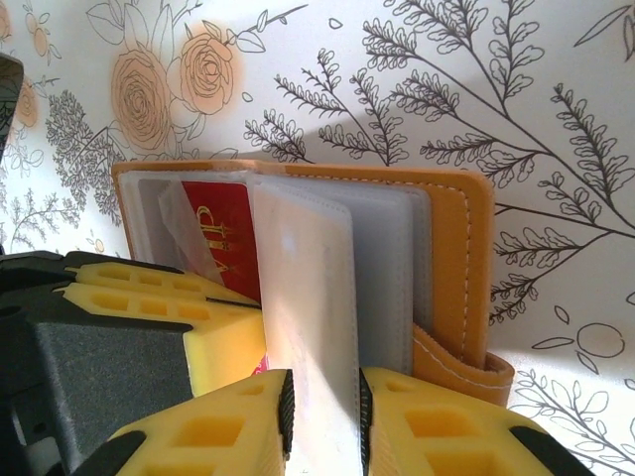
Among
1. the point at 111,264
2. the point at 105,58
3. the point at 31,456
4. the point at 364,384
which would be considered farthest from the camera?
the point at 105,58

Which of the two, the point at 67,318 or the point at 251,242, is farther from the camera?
the point at 251,242

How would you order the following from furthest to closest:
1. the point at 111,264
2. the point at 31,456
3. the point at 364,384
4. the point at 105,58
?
1. the point at 105,58
2. the point at 111,264
3. the point at 31,456
4. the point at 364,384

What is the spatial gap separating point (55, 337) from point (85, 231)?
0.463ft

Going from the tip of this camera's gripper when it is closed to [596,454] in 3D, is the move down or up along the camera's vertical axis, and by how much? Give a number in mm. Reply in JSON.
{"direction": "down", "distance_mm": 19}

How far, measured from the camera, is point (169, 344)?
0.334 ft

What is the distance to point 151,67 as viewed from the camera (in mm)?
147

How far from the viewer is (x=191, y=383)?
0.352ft

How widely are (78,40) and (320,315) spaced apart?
0.165m

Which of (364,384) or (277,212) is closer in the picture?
(364,384)

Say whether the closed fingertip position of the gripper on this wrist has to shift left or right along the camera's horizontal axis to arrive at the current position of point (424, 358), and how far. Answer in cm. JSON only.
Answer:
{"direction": "right", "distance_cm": 2.3}

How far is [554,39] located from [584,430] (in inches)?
3.66

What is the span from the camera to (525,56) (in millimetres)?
82

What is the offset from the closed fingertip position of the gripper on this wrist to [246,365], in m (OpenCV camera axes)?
(-0.025, 0.006, 0.032)

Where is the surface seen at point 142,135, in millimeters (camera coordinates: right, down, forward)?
(-74, -43, 161)

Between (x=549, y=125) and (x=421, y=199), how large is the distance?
32 millimetres

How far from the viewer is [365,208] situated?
0.090 metres

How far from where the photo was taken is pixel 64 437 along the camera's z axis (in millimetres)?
100

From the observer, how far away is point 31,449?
0.343ft

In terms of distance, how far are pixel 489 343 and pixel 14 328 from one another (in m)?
0.119

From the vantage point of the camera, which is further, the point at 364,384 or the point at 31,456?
the point at 31,456

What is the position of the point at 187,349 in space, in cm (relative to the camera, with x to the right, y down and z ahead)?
(-3.6, 3.0, 10.4)

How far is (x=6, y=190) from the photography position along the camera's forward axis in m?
0.259

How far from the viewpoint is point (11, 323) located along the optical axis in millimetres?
91

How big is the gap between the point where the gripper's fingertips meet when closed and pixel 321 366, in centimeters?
0.9

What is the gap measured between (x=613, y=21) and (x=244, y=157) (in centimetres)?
10.3

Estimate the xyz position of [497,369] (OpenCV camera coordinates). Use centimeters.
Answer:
(4.3, 3.2, 9.3)
